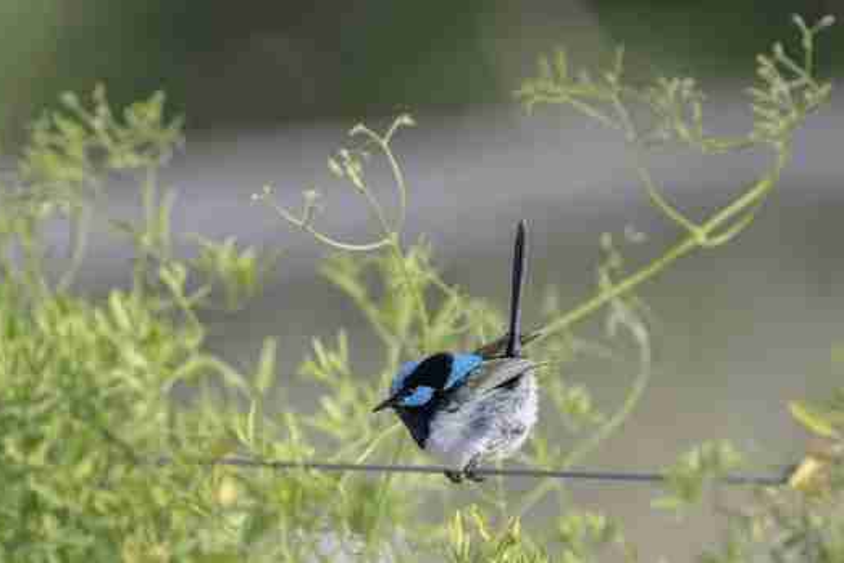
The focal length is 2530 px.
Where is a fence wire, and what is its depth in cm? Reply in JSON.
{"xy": [494, 473], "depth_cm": 100.5}
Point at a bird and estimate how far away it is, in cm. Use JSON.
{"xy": [473, 392], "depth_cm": 119.6}
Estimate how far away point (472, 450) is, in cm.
118.5
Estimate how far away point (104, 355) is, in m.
1.223
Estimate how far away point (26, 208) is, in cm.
125.7
